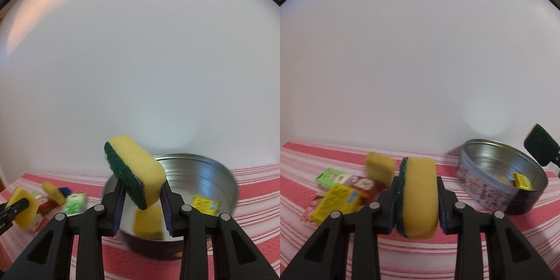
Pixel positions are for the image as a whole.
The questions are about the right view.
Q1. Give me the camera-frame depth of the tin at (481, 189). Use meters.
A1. About 0.211 m.

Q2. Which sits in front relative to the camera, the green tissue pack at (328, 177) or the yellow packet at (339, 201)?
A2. The yellow packet, by the look of it.

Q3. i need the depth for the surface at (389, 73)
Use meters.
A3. Roughly 0.303 m.

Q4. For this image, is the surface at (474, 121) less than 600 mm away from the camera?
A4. Yes

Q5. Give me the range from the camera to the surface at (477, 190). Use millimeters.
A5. Looks like 218 mm.

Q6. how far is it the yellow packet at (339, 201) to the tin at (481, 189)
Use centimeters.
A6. Best guess: 22.9 cm.

